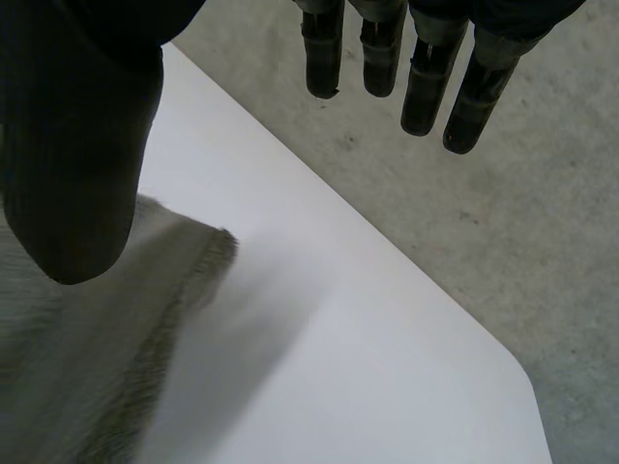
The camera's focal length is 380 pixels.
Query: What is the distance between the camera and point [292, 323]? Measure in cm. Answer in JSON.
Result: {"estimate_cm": 31.7}
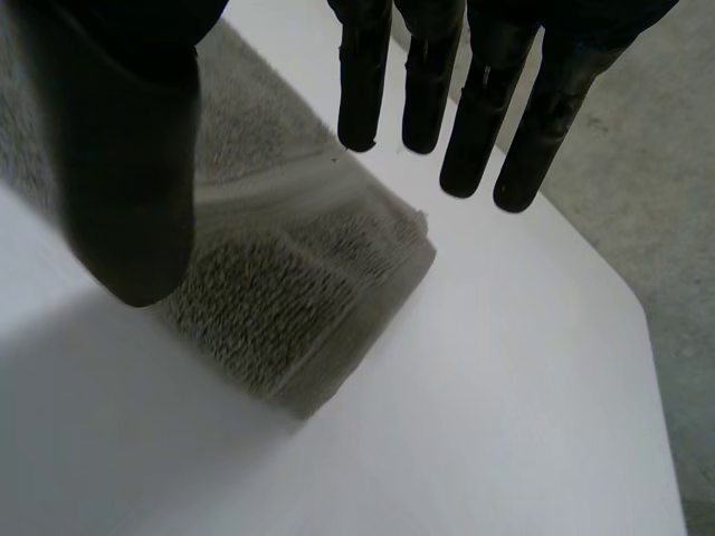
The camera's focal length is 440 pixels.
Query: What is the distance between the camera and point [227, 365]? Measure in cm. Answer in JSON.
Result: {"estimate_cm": 17.0}
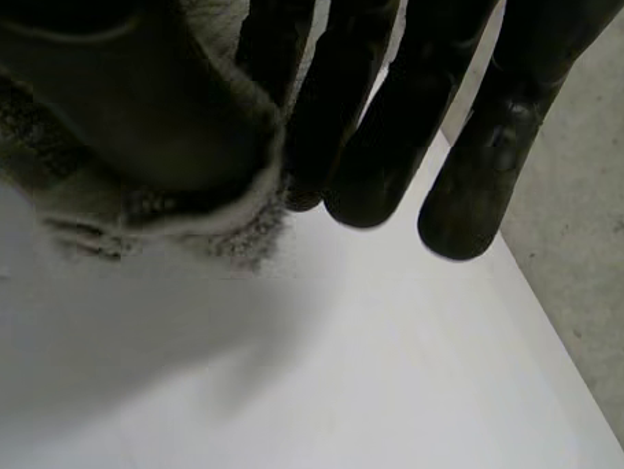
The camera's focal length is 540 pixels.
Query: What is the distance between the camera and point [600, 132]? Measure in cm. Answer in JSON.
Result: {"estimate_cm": 54.9}
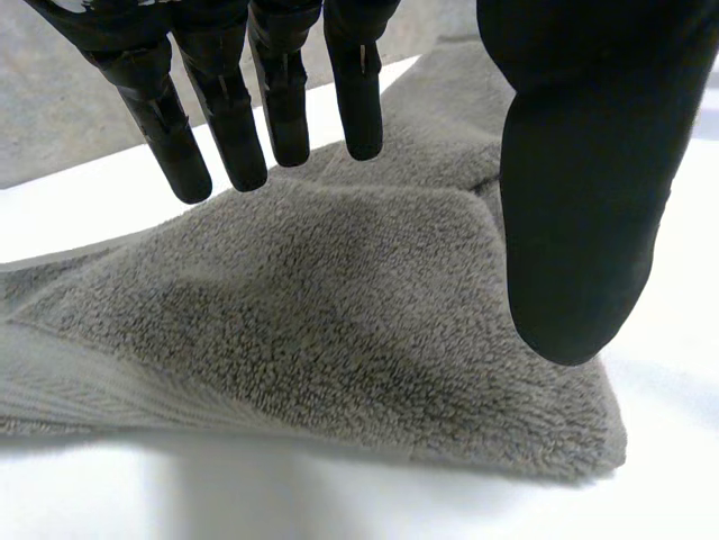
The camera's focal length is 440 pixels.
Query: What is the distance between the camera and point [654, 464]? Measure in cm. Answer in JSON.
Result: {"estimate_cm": 14.6}
